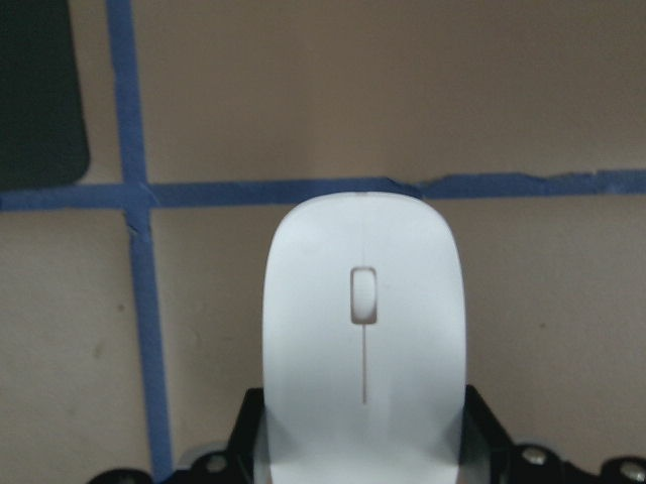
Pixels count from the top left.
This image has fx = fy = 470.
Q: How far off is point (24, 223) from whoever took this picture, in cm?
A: The camera is 19.2cm from point (24, 223).
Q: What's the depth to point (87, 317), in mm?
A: Depth: 198mm.
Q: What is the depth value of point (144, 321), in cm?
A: The depth is 19.8cm.
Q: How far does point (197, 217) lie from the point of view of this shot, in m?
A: Its depth is about 0.192m.
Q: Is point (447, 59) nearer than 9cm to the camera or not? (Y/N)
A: N
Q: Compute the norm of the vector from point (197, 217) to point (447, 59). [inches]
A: 4.6in or so.
